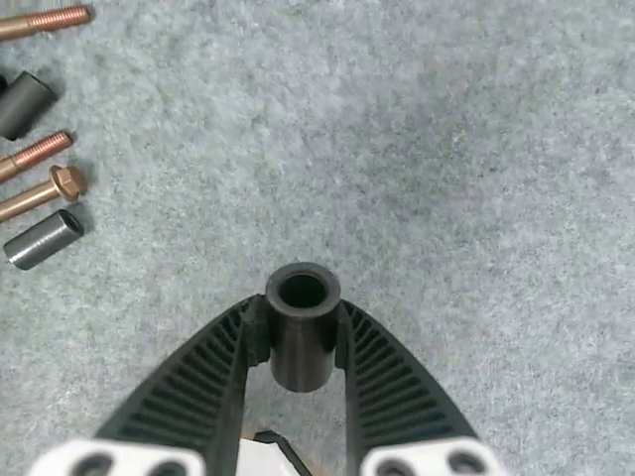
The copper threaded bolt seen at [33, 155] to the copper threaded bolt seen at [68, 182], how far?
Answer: Approximately 28 mm.
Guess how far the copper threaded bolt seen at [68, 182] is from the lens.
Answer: Approximately 235 mm.
